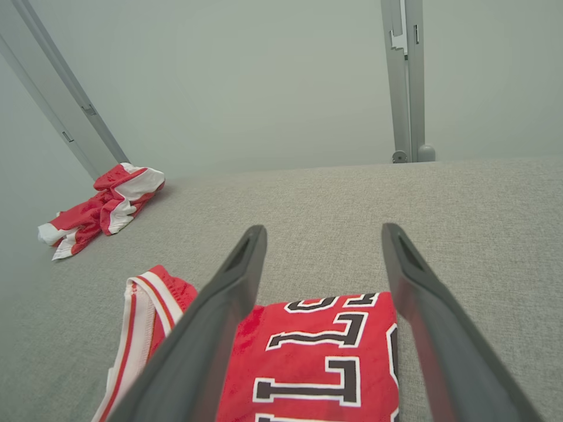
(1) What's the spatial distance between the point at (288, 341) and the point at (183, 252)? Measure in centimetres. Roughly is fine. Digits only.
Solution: 23
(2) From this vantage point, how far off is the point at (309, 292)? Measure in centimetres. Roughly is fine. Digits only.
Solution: 26
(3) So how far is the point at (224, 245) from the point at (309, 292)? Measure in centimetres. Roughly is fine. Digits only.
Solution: 14
